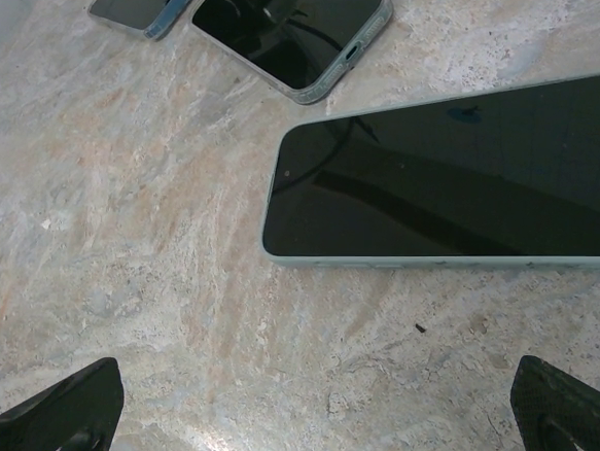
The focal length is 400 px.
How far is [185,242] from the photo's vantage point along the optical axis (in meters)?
0.229

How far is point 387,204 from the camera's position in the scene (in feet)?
0.534

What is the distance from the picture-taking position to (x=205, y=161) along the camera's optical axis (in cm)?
24.8

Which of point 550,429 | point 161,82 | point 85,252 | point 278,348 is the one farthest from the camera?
point 161,82

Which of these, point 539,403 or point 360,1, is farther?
point 360,1

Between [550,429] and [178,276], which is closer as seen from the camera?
[550,429]

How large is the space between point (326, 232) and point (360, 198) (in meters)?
0.020

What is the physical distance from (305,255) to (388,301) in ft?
0.129

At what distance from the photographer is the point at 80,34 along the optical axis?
428mm

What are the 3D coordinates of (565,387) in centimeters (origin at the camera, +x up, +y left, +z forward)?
(-3.1, -5.0, 7.4)

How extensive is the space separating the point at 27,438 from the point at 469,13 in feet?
0.740

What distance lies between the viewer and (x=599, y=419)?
6.5cm

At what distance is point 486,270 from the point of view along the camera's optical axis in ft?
0.476

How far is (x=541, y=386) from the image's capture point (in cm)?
8.1

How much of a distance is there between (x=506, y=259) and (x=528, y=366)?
0.055 m

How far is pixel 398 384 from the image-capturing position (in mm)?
146

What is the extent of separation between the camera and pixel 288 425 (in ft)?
0.525

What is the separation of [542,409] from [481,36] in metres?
0.167

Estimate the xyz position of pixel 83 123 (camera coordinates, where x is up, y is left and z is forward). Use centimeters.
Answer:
(8.7, 18.4, 34.7)

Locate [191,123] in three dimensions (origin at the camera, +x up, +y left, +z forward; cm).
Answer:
(6.8, 7.2, 26.9)

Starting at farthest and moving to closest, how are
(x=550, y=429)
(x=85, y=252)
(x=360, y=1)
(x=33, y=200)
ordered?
(x=33, y=200) → (x=85, y=252) → (x=360, y=1) → (x=550, y=429)

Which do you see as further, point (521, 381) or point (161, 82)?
point (161, 82)

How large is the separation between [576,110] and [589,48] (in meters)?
0.038
